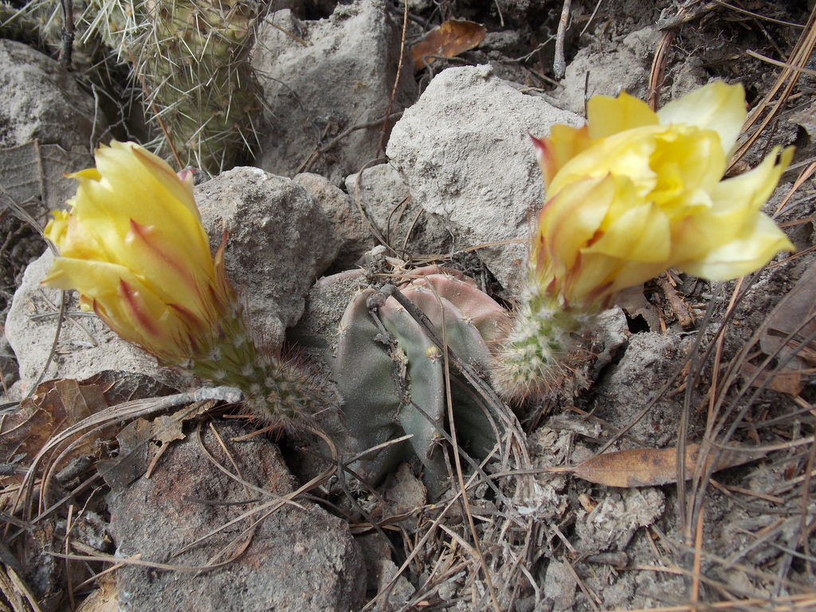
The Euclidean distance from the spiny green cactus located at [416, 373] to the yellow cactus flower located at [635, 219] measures 99 millimeters.
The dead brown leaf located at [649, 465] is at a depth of 188 millimeters.
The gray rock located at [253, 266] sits 227 millimeters from the camera.
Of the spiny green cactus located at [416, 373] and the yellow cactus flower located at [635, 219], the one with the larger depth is the spiny green cactus.
